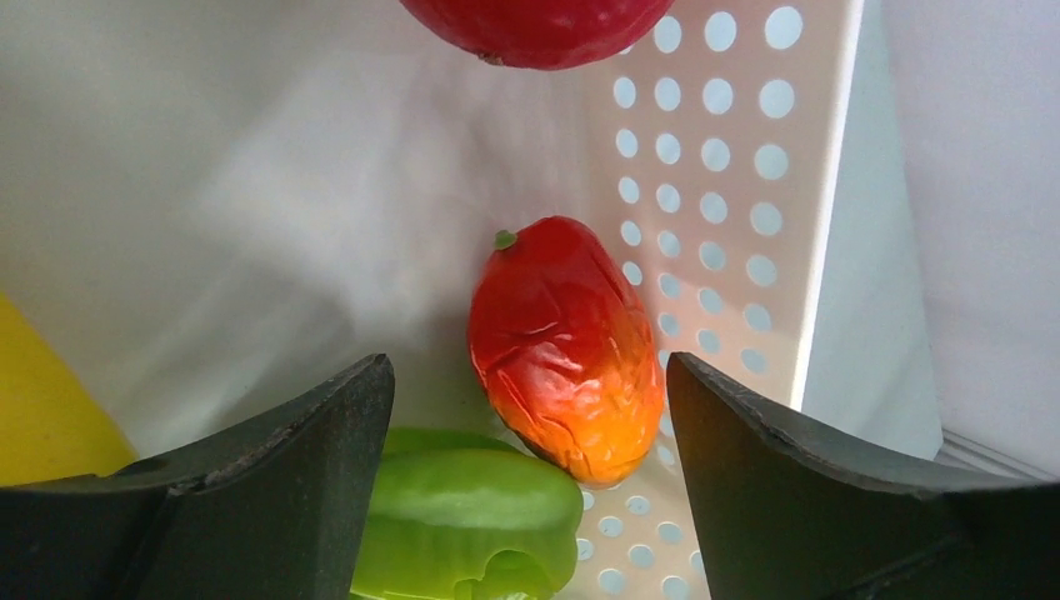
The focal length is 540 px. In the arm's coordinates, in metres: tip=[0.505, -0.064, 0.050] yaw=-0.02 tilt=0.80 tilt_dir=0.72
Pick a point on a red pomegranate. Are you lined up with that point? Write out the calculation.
Red pomegranate: pixel (528, 34)
Where the gripper would land if lowered vertically: (527, 368)
Gap right in the image ≈ -0.014 m
Gap up in the image ≈ 0.082 m
Image right, in the arm's axes = (cos(yaw), sin(yaw)) = (cos(-0.02), sin(-0.02)) = (1.000, -0.020)
Image up, in the arm's axes = (-sin(yaw), cos(yaw)) = (0.020, 1.000)
Move = gap right * image right + gap up * image up = -0.014 * (1.000, -0.020) + 0.082 * (0.020, 1.000) = (-0.012, 0.082) m
Target = tip + move = (0.505, -0.064) + (-0.012, 0.082) = (0.493, 0.018) m
Distance to move = sqrt((-0.012)^2 + 0.082^2) = 0.083 m
Lined up (within 0.02 m)? 0.083 >= 0.02, so no
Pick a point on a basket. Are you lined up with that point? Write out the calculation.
Basket: pixel (266, 178)
Where the gripper would land if lowered vertically: (527, 368)
Gap right in the image ≈ -0.052 m
Gap up in the image ≈ 0.054 m
Image right, in the arm's axes = (cos(yaw), sin(yaw)) = (cos(-0.02), sin(-0.02)) = (1.000, -0.020)
Image up, in the arm's axes = (-sin(yaw), cos(yaw)) = (0.020, 1.000)
Move = gap right * image right + gap up * image up = -0.052 * (1.000, -0.020) + 0.054 * (0.020, 1.000) = (-0.051, 0.055) m
Target = tip + move = (0.505, -0.064) + (-0.051, 0.055) = (0.454, -0.009) m
Distance to move = sqrt((-0.051)^2 + 0.055^2) = 0.075 m
Lined up (within 0.02 m)? 0.075 >= 0.02, so no
